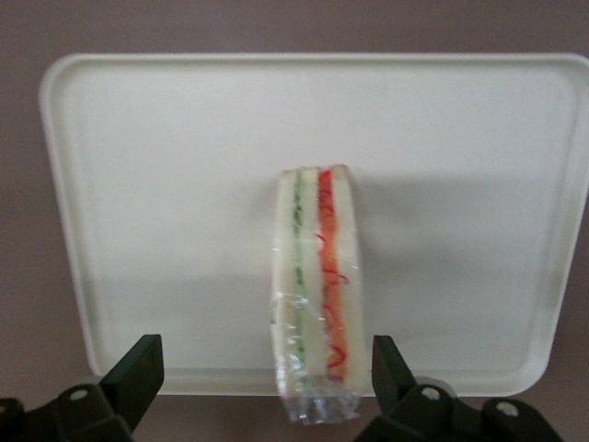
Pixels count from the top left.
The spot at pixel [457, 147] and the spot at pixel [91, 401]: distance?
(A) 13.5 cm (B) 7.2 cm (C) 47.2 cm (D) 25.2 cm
(D)
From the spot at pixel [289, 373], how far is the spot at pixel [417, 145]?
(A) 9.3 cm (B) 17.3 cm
(B)
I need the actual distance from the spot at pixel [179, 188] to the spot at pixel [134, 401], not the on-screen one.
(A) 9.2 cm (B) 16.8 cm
(B)
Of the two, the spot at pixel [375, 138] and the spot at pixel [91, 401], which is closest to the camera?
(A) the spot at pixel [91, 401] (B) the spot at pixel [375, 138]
(A)
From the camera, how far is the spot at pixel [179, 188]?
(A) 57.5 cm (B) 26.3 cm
(B)
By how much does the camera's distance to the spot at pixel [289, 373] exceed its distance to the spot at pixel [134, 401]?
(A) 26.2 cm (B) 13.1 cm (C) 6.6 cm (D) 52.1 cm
(C)
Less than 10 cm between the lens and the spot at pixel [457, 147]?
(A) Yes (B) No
(B)
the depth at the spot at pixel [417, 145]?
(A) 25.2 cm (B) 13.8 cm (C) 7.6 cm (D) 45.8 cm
(A)
